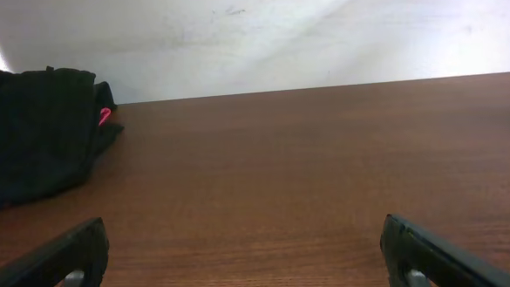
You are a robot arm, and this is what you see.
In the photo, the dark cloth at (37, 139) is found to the left of the gripper.
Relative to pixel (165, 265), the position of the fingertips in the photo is higher.
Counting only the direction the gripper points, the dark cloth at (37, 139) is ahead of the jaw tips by 26.1 cm.
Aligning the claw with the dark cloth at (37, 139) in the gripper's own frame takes 28.0 cm left and 10.4 cm down.
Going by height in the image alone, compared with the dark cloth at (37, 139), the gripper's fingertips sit lower.
